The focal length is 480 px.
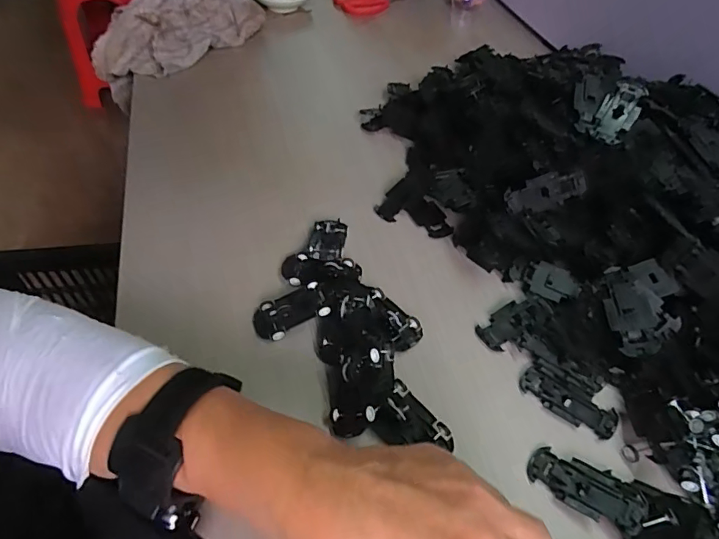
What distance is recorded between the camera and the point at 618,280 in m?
0.356

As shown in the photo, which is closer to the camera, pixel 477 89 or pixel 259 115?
pixel 477 89

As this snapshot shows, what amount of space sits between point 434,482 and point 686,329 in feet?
0.826

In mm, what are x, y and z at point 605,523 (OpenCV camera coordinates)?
(146, 151, 284)

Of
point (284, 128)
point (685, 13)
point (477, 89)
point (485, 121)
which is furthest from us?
point (685, 13)

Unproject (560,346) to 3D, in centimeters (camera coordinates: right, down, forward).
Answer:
(14.8, 5.7, 35.3)

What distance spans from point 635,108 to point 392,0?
0.519m

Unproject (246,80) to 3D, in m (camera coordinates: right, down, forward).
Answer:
(-0.147, -0.246, 0.622)

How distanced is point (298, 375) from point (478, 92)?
0.331m

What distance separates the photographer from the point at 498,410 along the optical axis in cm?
32.8

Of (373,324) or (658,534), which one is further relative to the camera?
(373,324)

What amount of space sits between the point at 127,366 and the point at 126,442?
0.040m

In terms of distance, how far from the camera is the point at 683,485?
0.294 m

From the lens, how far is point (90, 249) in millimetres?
796

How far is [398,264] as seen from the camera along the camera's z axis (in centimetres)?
40.9

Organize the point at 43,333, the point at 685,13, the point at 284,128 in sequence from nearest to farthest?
the point at 43,333 < the point at 284,128 < the point at 685,13

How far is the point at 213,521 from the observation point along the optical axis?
26.9 centimetres

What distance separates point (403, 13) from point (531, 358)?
0.622m

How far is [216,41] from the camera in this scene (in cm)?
62.8

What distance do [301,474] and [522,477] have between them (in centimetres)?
16.2

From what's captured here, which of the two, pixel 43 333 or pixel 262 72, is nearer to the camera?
pixel 43 333

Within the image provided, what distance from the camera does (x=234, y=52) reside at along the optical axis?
25.38 inches

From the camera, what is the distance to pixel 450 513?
196 mm
